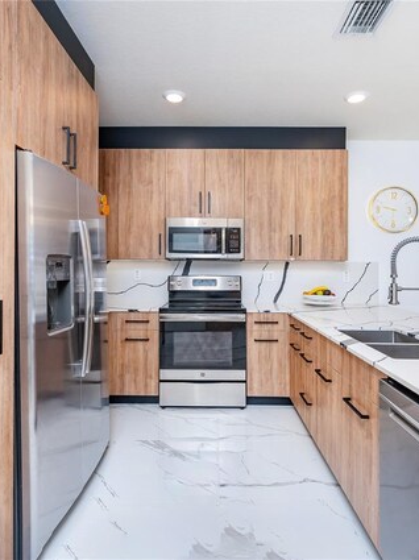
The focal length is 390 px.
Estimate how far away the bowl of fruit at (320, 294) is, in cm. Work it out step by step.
Endpoints: (302, 296), (336, 296)
Actual size ≈ 32.3 cm
Apparent size = 336 - 302 = 34 px
Depth = focal length × actual size / apparent size = 390 × 32.3 / 34 = 370.5 cm
